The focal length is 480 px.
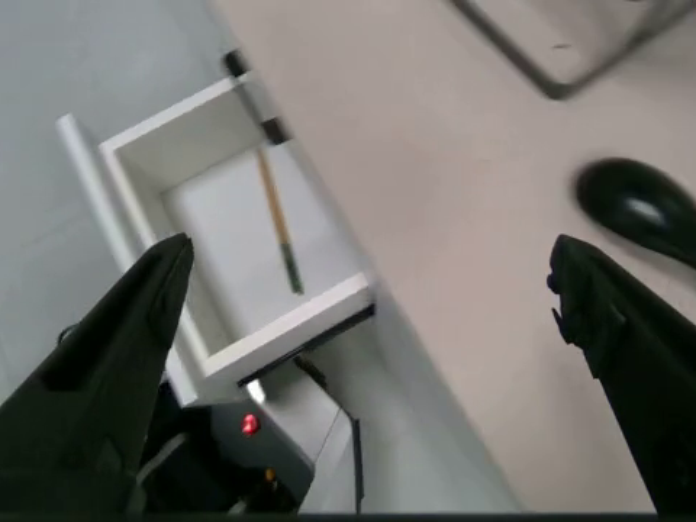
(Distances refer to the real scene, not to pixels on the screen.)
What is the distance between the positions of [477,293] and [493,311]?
0.011 meters

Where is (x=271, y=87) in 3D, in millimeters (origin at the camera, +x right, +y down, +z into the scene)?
(-44, -100, 271)

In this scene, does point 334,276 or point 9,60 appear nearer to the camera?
point 334,276

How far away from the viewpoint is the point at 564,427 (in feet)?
0.703

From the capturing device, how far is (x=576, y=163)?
0.250 meters

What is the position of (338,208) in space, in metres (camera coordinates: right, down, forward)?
(-0.005, -0.028, 0.250)

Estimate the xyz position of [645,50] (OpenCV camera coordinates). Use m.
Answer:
(0.170, -0.120, 0.268)

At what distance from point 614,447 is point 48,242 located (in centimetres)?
121.9

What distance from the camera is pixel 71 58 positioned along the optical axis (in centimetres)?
121.6

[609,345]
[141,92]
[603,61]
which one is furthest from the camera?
[141,92]

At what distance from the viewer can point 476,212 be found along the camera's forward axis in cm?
24.4

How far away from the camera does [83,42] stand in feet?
4.016

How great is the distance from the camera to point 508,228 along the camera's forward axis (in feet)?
0.791

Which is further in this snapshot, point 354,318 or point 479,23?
point 354,318

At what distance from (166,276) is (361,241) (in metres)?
0.149

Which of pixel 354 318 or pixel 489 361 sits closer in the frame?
pixel 489 361

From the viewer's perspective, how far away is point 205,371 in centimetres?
50.7

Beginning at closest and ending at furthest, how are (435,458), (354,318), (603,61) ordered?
1. (603,61)
2. (354,318)
3. (435,458)

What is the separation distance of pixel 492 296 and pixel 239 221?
0.521 meters

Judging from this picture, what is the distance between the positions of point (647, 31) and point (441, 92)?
124mm

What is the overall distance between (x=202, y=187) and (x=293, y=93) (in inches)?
18.98

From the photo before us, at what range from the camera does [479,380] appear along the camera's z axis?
221 mm

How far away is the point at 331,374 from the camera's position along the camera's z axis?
0.986m
